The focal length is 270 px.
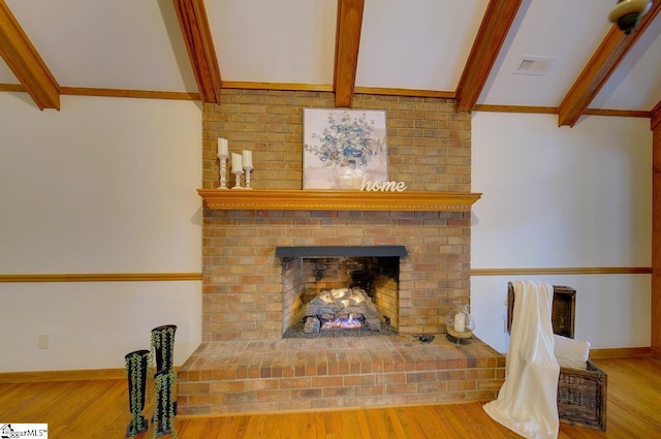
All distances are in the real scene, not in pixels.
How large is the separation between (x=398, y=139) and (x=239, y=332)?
2086 mm

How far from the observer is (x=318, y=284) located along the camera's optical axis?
272cm

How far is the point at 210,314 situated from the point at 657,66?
4.17 meters

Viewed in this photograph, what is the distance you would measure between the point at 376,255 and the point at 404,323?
650mm

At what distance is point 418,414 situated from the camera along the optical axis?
6.01 ft

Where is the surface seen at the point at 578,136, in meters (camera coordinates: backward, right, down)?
(-2.54, 2.32, -0.77)

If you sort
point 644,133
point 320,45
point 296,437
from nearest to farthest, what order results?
point 296,437 < point 320,45 < point 644,133

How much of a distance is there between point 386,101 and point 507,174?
1.29m

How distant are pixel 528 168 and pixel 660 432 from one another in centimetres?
197

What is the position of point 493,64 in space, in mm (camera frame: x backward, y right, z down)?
(-2039, 1216, -1158)

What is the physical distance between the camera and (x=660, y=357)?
2514 millimetres

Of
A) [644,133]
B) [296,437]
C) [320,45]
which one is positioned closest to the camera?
[296,437]

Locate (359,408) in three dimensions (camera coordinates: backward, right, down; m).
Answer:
(-1.88, 0.20, 1.31)

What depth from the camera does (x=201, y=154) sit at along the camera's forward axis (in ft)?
7.47

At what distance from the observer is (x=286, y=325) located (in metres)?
2.38

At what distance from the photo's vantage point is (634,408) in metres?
1.90

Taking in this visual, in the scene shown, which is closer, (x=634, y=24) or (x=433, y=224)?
(x=634, y=24)

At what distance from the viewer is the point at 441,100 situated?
2395 mm

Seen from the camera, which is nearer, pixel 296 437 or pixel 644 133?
pixel 296 437

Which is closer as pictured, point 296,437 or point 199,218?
point 296,437

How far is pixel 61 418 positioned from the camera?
5.91 feet

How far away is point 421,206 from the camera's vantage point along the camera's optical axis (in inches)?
86.5

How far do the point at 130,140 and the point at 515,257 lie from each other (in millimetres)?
3505
